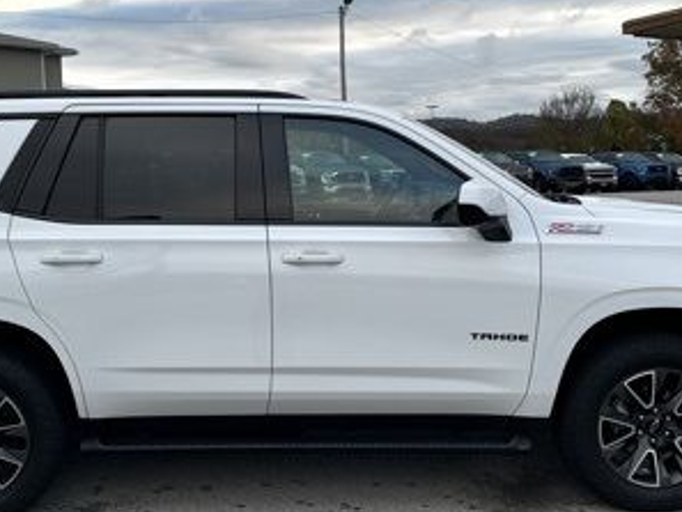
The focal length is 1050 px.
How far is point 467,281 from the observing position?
4.41 meters

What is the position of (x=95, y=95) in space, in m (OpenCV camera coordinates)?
(-1.09, -0.71, 4.63)

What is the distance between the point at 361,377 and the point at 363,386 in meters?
0.04

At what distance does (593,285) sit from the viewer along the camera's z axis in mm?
4447

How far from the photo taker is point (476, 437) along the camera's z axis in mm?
4536

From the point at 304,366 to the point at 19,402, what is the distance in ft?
3.98

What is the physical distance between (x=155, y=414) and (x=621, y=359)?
2.00 meters

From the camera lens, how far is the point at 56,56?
4733 centimetres

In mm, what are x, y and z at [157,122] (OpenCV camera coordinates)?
(-804, -580, 4557)

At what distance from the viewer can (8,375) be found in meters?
4.32

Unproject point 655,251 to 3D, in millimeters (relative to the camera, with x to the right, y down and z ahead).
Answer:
(1317, -17, 4497)

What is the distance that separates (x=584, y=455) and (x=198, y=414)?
1.66 m

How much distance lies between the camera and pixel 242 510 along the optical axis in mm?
4651

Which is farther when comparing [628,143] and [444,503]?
[628,143]

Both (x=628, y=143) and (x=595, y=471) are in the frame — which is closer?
(x=595, y=471)

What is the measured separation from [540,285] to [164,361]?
161 centimetres

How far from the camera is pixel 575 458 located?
4574mm

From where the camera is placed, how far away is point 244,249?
4349 millimetres

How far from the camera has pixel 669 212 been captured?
493cm

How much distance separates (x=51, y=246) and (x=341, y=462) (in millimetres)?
1932
